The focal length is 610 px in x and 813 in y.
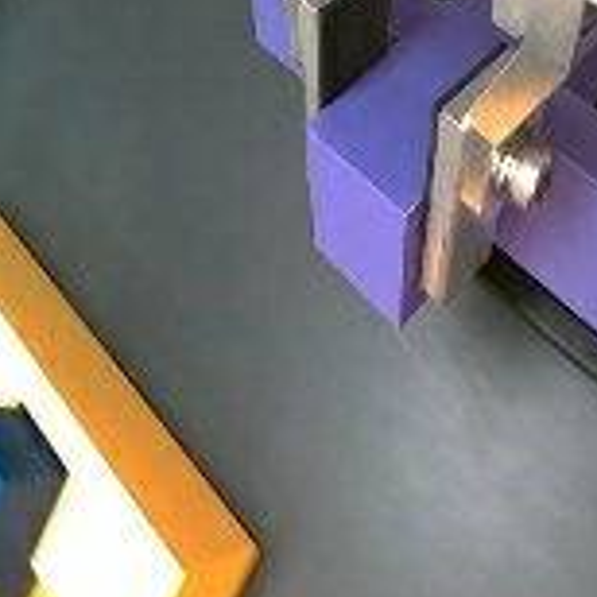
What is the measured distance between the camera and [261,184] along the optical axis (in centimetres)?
28.2

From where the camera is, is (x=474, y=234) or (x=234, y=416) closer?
(x=474, y=234)

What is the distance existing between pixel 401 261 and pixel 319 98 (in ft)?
0.121

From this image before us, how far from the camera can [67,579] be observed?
0.781 ft

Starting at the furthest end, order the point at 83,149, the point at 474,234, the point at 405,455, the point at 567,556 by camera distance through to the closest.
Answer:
the point at 83,149 > the point at 405,455 > the point at 567,556 > the point at 474,234

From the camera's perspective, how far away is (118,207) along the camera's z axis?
32.3 cm

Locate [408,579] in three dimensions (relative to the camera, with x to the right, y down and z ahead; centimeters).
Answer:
(4.3, 8.2, 22.9)

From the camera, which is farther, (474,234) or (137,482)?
(137,482)

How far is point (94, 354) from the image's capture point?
0.981ft

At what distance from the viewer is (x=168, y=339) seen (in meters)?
0.297

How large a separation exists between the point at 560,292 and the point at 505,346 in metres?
0.068

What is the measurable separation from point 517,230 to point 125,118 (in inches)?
9.10

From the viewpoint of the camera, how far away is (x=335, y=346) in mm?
255

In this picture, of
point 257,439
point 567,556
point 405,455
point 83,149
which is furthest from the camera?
point 83,149

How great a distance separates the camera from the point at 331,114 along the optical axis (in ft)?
0.494

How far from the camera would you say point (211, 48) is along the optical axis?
1.004ft

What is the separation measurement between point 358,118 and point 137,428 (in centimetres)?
16.5

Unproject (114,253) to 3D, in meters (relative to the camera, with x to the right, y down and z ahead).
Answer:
(-0.093, -0.017, 0.320)

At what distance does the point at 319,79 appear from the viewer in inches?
5.82

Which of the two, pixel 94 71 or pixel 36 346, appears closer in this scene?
pixel 36 346

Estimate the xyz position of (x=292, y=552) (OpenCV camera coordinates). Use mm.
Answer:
(-2, 80, 253)

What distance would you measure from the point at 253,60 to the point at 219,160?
1.54 inches

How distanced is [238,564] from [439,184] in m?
0.165
